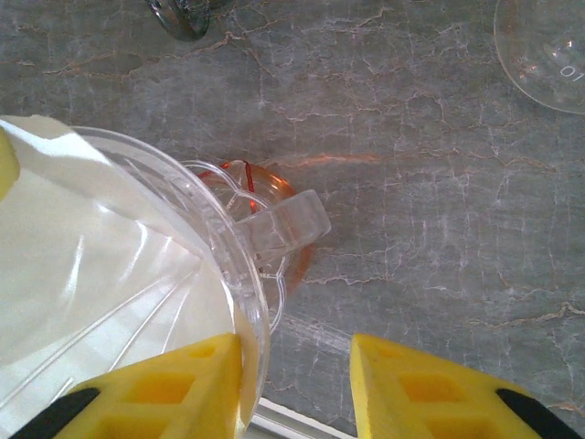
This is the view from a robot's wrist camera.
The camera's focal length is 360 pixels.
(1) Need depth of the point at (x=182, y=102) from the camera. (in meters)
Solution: around 0.259 meters
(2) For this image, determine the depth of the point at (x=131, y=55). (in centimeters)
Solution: around 26.3 centimeters
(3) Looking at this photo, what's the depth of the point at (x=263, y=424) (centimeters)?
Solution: around 26.6 centimeters
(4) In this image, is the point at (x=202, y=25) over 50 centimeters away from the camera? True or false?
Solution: false
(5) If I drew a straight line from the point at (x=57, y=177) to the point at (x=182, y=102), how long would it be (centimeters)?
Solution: around 16.8 centimeters
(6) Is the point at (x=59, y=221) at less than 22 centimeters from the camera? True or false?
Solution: true
